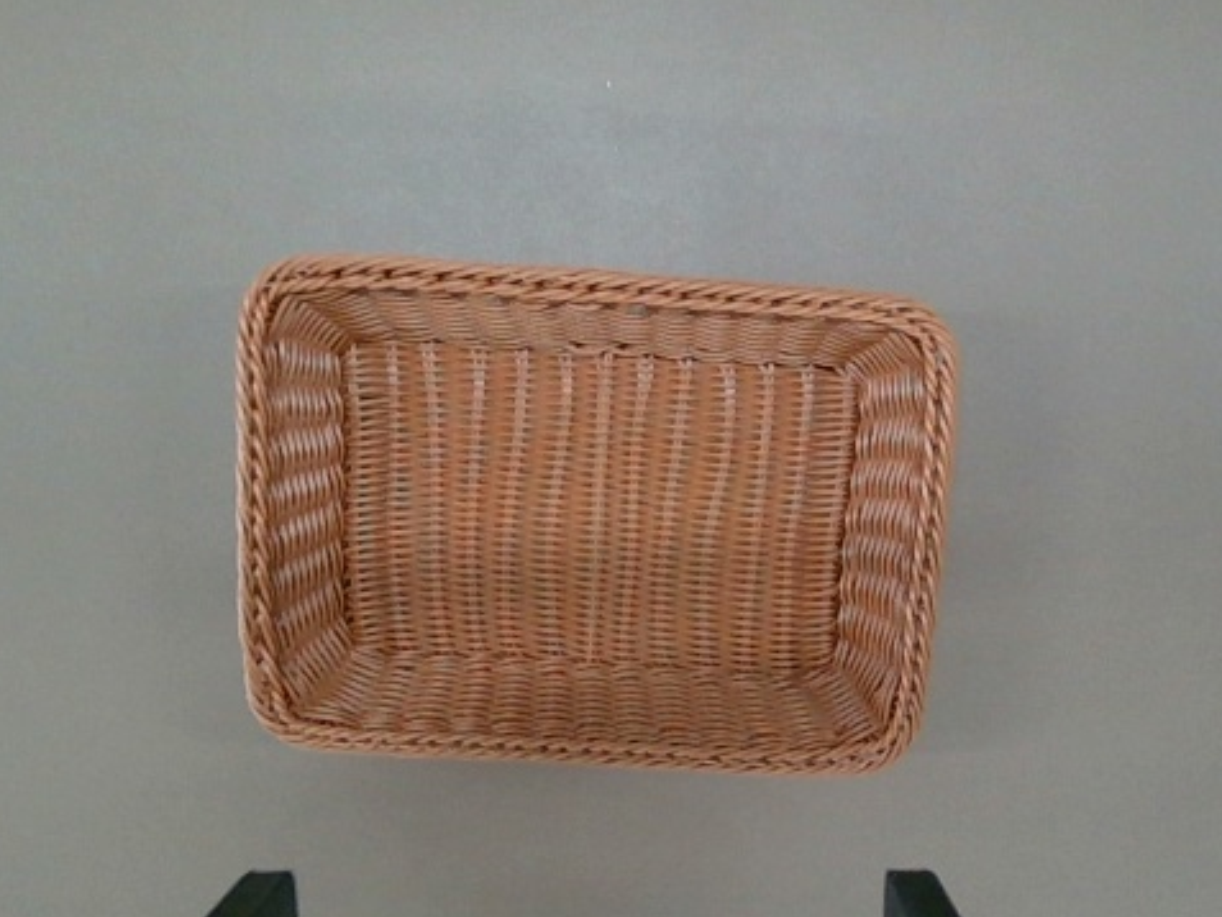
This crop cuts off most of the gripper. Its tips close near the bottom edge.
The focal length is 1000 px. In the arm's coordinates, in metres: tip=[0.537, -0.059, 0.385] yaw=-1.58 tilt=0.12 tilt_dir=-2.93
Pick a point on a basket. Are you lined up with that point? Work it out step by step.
Basket: pixel (587, 518)
Where the gripper would land: (617, 490)
Error right in the image ≈ -0.017 m
Error up in the image ≈ -0.014 m
Image right, in the arm's axes = (cos(yaw), sin(yaw)) = (cos(-1.58), sin(-1.58)) = (-0.009, -1.000)
Image up, in the arm's axes = (-sin(yaw), cos(yaw)) = (1.000, -0.009)
Move = error right · image right + error up · image up = -0.017 · (-0.009, -1.000) + (-0.014) · (1.000, -0.009) = (-0.014, 0.017) m
Target = tip + move = (0.537, -0.059) + (-0.014, 0.017) = (0.523, -0.042) m
Distance to move = √((-0.014)² + 0.017²) = 0.022 m
Lined up (within 0.02 m)? 0.022 ≥ 0.02, so no
